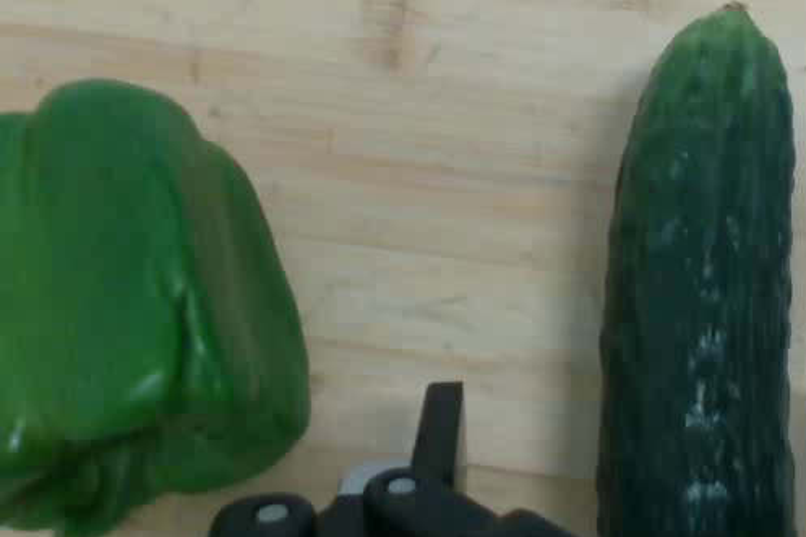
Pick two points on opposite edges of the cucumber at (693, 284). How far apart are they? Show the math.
Actual span ≈ 3.8 cm
Edge pixels: (606, 285), (791, 284)
Span in the image = √((791 - 606)² + (285 - 284)²) = 185 px
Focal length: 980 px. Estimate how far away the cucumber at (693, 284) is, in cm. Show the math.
Distance from the camera = focal length · actual span / span in the image = 980 · 3.8 / 185 = 20.1 cm
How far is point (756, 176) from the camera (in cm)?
20.1
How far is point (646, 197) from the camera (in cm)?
20.1
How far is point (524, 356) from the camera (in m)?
0.229
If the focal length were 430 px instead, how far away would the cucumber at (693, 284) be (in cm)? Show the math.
Distance from the camera = focal length · actual span / span in the image = 430 · 3.8 / 185 = 8.8 cm
